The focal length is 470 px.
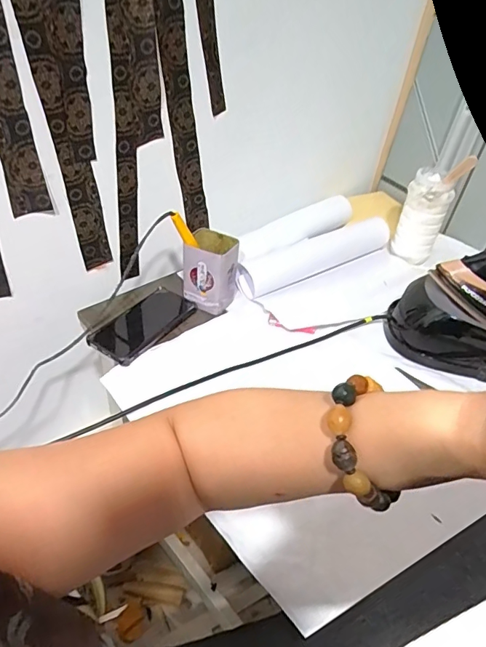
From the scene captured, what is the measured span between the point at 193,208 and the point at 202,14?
0.920 feet

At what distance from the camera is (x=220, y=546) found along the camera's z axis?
3.531ft

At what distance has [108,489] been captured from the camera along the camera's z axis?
0.887 ft

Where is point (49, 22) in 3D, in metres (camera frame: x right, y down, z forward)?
(-0.209, -0.324, 0.505)

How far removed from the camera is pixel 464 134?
882 mm

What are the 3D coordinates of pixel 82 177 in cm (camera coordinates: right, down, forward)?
(-21.9, -20.0, 64.3)

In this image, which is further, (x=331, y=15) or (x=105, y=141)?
(x=331, y=15)

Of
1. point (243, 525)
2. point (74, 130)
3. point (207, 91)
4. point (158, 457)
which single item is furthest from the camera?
point (207, 91)

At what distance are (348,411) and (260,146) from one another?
702mm

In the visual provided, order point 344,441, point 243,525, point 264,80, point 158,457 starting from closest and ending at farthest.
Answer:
point 344,441 < point 158,457 < point 243,525 < point 264,80

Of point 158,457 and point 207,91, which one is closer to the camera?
point 158,457

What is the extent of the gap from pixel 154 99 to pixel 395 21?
20.55 inches

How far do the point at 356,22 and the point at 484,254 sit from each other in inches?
18.80

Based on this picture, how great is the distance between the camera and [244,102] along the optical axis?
2.440 ft

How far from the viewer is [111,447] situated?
297 millimetres

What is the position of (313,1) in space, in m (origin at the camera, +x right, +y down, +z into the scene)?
(0.109, -0.499, 0.728)

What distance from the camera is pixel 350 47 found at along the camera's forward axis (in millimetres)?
845

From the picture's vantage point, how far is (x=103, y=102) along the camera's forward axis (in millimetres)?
598

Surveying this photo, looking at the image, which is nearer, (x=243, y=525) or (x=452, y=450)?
(x=452, y=450)

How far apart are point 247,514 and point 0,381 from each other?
45.4 cm

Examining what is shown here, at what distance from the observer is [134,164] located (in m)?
0.680

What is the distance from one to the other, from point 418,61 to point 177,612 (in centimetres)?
128.9

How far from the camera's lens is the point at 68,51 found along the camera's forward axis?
0.548m
